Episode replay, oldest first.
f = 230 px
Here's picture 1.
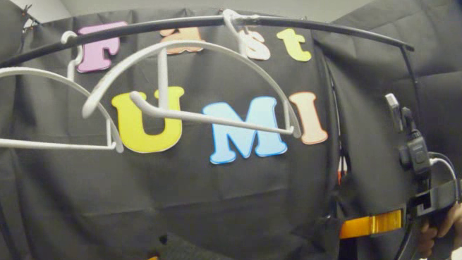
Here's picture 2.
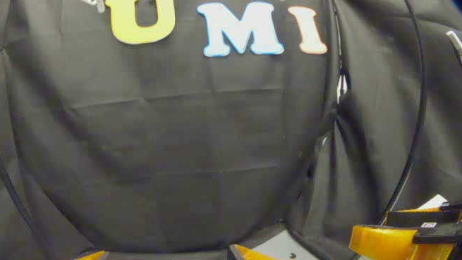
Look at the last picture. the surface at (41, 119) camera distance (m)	0.442
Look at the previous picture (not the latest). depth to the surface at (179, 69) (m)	1.073
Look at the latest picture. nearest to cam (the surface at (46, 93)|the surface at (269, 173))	surface at (46, 93)
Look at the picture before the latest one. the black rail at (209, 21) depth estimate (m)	0.303
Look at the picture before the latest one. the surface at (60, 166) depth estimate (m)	0.718
